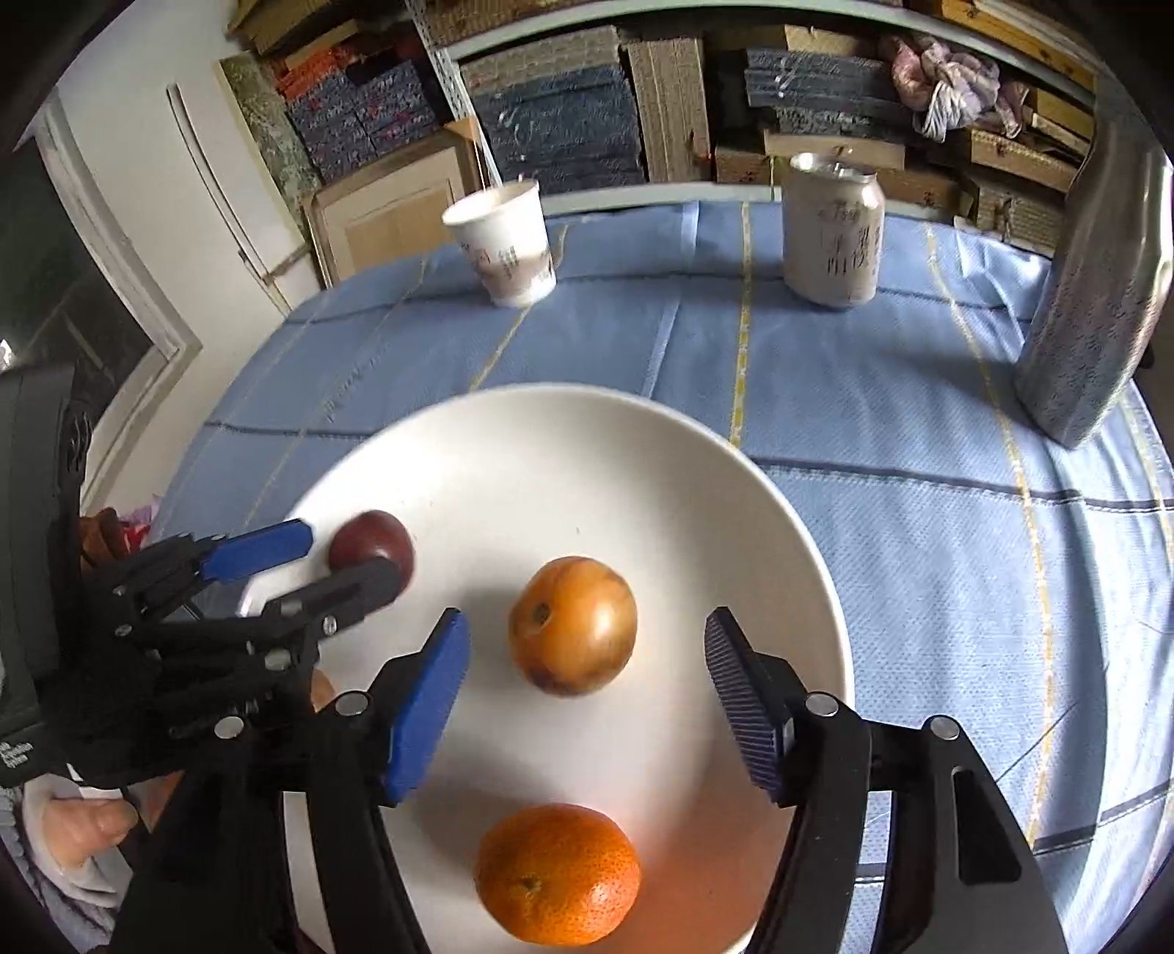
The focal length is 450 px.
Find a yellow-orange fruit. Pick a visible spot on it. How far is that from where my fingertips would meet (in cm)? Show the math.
Where the fingertips would meet: at (594, 625), depth ≈ 12.9 cm
Yellow-orange fruit: at (573, 624), depth ≈ 12.3 cm
Ahead = object depth − fingertip depth = 12.3 − 12.9 = -0.6 cm
Right of the fingertips ≈ -0.6 cm
Down from the fingertips ≈ -0.2 cm
Distance = √(ahead² + right² + down²) = √((-0.6)² + (-0.6)² + (-0.2)²) = 0.9 cm
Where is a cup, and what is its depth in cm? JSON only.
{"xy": [507, 243], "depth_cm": 26.9}
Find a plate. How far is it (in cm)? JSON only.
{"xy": [573, 456], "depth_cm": 19.3}
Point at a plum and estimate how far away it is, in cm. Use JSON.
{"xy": [371, 540], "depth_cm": 16.4}
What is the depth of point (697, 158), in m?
0.846
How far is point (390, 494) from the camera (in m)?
0.210
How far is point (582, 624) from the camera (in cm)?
12.3
